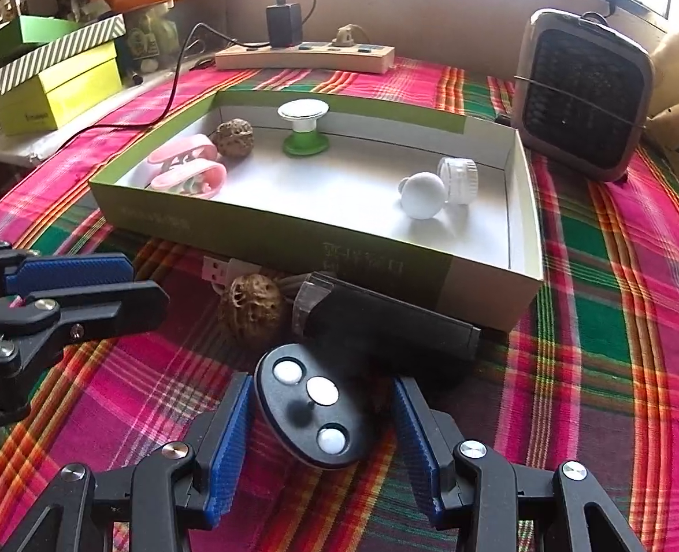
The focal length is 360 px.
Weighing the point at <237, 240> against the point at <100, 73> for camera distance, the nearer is the point at <237, 240>.
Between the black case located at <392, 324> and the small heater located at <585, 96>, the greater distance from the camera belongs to the small heater.
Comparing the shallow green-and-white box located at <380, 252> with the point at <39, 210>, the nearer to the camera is the shallow green-and-white box located at <380, 252>.
